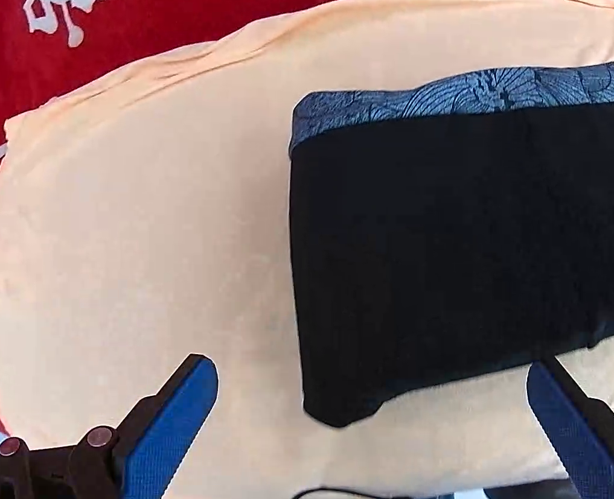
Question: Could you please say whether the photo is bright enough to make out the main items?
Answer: Yes, the scene is brightly lit and the main items are easy to make out.

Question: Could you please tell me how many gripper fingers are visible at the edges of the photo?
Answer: There are two gripper fingers visible.

Question: Work out whether point (319,189) or point (212,193) is the more distant one.
Answer: point (212,193)

Question: Relative to the camera, is the cream cloth @ (124,213) nearer than the black pants @ (476,249)?
Answer: no

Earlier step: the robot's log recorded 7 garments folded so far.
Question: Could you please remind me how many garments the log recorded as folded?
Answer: 7 garments

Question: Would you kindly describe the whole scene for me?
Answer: A folded black garment with a blue-grey patterned band along its upper edge lies on a cream cloth. Part of a red fabric with a pale design shows in the upper left corner. Gripper fingers with blue pads reach in from the lower left and lower right.

